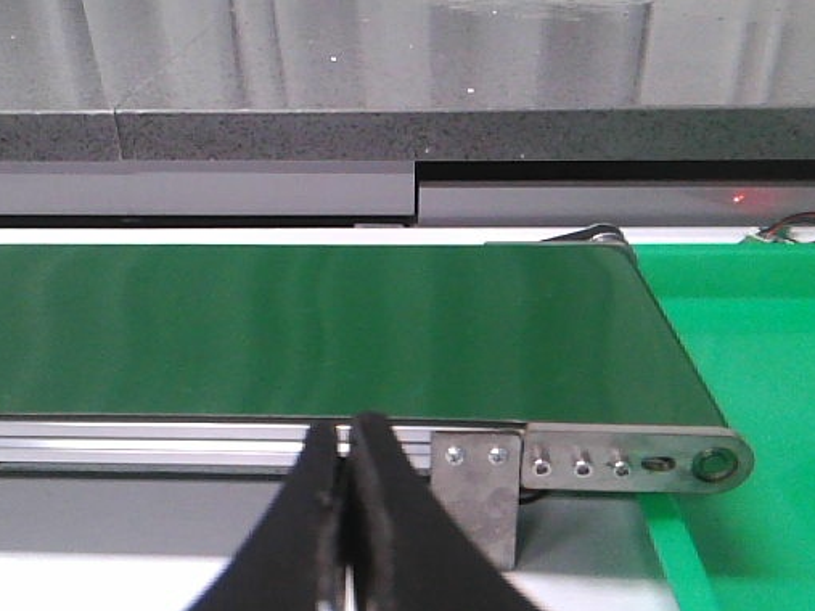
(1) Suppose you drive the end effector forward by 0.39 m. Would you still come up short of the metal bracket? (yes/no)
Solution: No
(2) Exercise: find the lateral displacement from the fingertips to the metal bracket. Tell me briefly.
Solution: That's 0.047 m to the right.
